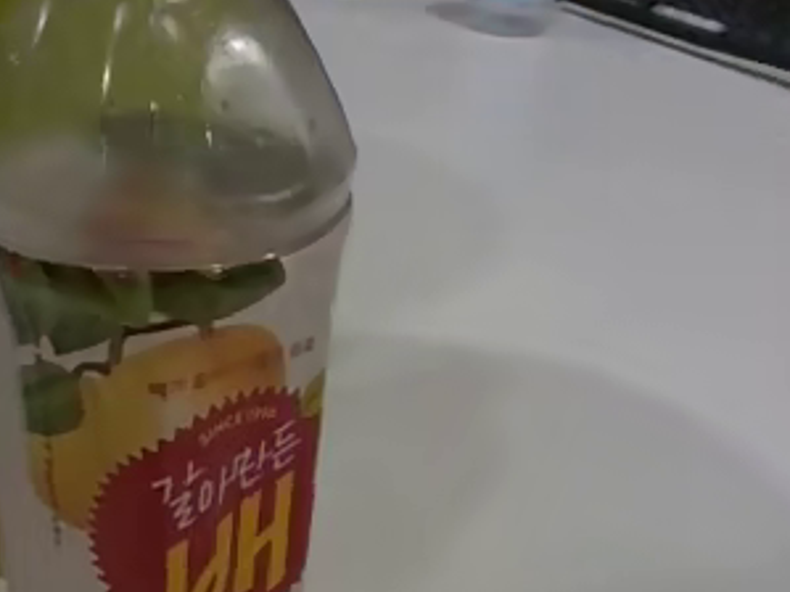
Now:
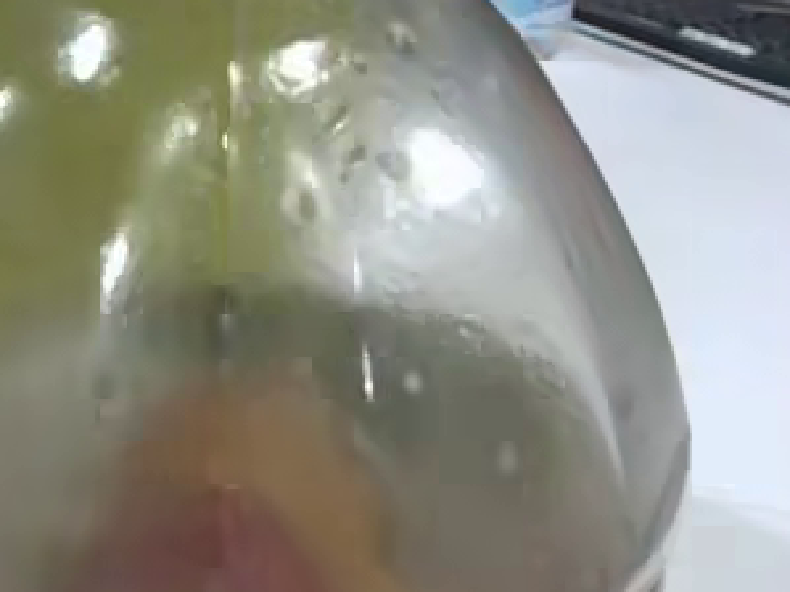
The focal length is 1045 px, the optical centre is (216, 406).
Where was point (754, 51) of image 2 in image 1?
[725, 26]
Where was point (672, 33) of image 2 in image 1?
[646, 9]
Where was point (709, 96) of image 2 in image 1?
[674, 67]
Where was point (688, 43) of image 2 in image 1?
[659, 18]
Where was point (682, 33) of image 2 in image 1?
[655, 9]
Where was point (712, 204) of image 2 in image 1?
[649, 155]
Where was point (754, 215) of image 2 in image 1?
[685, 164]
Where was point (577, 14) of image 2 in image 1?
out of view
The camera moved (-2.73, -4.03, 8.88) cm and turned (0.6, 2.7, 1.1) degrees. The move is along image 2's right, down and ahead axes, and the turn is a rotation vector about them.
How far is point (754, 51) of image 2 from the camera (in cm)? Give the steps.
Same point in image 1: (725, 26)
Lens distortion: too large to triangulate
Depth by eye ≈ 65.6 cm
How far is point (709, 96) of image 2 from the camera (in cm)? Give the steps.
Same point in image 1: (674, 67)
Lens distortion: small
Corrected for the turn = (674, 67) rotated by (-0.6, -2.7, -1.1) degrees = (609, 77)
Shift in x = 609 - 709 = -100 px
Pixels from centre = 609 - 216 = 393 px
Depth = (focal length · move right - pixels from centre · move ahead) / shift = (1045 · (-2.73) - 393 · 8.88) / (-100) = (-2852.85 - 3489.84) / (-100) = -6342.69 / (-100) = 63.4 cm
